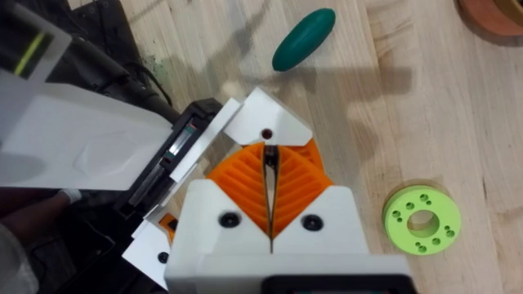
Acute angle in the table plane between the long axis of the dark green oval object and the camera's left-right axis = 45 deg
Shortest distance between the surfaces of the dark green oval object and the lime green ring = 201 mm
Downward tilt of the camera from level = 74 deg
